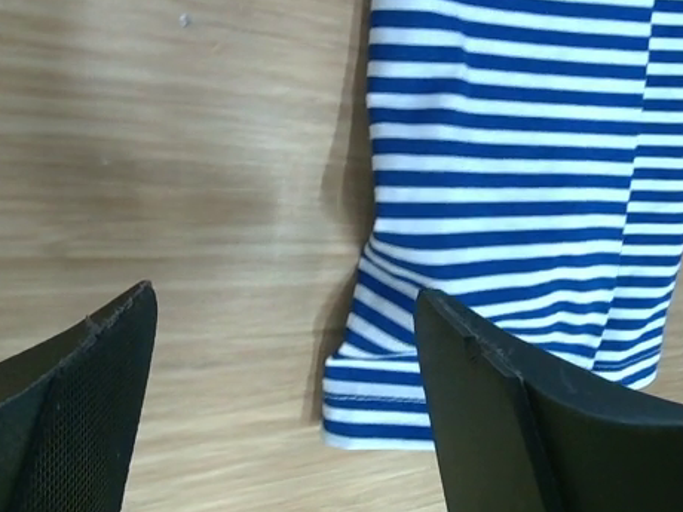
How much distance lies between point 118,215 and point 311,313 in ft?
0.244

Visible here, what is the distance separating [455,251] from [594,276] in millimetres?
67

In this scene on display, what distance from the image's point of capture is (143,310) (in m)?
0.134

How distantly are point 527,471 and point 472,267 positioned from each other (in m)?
0.121

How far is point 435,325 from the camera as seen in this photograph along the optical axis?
12.9 cm

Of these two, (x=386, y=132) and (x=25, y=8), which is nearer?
(x=25, y=8)

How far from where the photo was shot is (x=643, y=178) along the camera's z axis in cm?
24.7

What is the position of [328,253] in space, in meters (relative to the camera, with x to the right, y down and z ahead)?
(-0.004, -0.001, 0.198)

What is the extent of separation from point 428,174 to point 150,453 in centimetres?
12.7

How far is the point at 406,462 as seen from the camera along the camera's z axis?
0.820 feet

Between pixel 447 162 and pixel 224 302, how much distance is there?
83 mm

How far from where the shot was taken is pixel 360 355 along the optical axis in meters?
0.202

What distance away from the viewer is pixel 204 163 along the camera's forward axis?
6.55 inches

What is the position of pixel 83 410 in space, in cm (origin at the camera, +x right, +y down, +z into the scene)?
(-4.3, 2.5, 9.4)

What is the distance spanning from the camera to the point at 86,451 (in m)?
0.097

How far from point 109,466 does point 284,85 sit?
11.3 cm

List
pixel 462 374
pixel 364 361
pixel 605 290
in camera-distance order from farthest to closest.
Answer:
pixel 605 290
pixel 364 361
pixel 462 374

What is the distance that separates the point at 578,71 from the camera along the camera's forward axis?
200 mm

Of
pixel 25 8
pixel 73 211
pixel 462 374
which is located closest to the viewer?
pixel 462 374

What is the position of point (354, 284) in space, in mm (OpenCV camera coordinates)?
(4, 10, 207)

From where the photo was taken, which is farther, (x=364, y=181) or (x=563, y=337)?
(x=563, y=337)

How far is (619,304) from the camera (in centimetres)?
26.2

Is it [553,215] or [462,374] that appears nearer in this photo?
[462,374]
